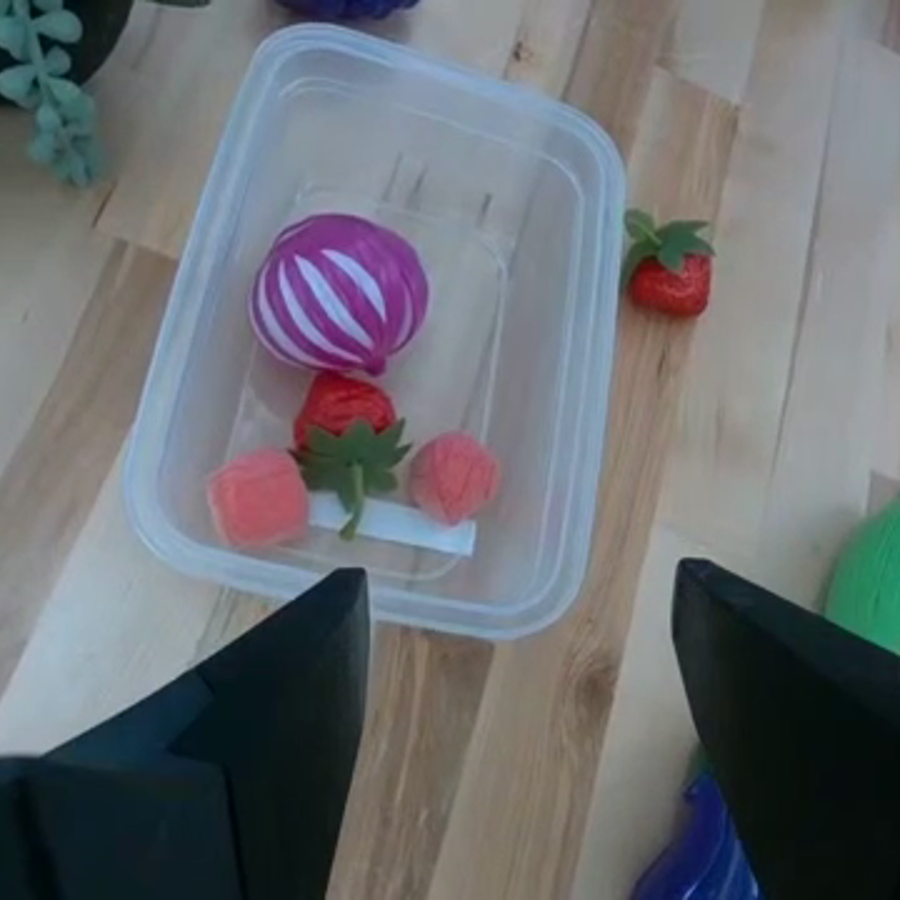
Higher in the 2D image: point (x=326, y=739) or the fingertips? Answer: The fingertips are higher in the 2D image.
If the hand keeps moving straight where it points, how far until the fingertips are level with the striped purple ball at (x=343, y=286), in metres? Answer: 0.131 metres more.
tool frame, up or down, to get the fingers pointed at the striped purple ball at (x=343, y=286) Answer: Move up.
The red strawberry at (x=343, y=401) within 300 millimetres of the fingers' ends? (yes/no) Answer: yes
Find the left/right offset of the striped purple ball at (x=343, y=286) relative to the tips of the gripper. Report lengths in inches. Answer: Probably 1.5 inches left.
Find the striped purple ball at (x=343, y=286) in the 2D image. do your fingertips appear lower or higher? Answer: In the 2D image, the fingertips appear lower than the striped purple ball at (x=343, y=286).
